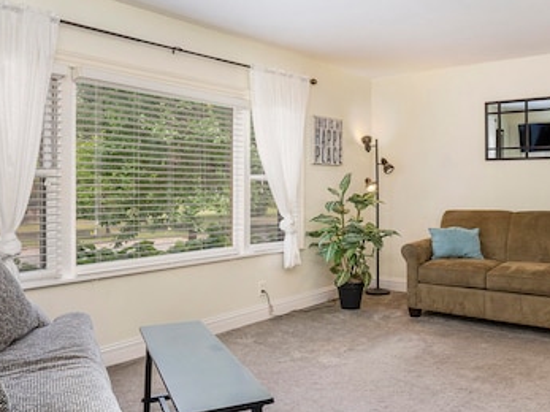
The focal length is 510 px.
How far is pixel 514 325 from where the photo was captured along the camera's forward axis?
14.3ft

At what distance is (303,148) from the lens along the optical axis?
5025mm

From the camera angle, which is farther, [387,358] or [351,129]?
[351,129]

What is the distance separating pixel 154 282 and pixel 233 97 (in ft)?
5.47

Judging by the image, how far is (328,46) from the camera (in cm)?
463

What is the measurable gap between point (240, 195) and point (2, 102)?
6.53ft

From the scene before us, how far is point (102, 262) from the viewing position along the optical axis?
3.62 metres

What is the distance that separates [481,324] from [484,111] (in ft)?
7.17

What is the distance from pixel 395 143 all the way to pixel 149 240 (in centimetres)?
320

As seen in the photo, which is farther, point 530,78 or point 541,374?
point 530,78

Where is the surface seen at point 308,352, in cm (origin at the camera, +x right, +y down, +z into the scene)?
(25, 106, 374)

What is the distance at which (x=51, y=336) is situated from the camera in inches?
93.1

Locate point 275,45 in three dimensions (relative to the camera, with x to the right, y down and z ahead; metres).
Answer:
(0.01, -1.48, 4.66)

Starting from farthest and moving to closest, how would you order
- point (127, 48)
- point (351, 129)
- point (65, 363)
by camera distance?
point (351, 129)
point (127, 48)
point (65, 363)

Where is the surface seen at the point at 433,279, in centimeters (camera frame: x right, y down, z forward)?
(144, 66, 454)

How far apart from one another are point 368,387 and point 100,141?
238cm

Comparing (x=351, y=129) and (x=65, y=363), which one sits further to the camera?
(x=351, y=129)

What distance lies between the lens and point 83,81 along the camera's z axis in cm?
349

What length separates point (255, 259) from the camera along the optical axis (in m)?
4.64

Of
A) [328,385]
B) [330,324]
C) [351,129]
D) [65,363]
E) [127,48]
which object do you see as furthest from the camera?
[351,129]

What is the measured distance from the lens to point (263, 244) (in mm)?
4748

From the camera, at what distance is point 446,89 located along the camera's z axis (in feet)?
17.8

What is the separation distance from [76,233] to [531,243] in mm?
3821
